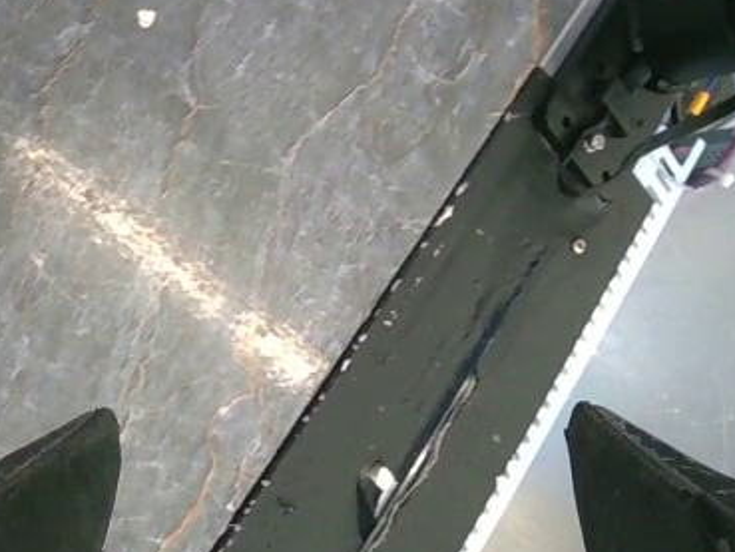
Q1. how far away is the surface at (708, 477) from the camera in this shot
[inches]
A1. 4.1

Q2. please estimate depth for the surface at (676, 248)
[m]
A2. 0.470

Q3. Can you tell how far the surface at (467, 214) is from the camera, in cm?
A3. 38.2

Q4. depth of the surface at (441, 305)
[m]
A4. 0.374

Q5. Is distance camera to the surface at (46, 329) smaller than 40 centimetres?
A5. Yes

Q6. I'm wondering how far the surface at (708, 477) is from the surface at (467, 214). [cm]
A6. 28.3

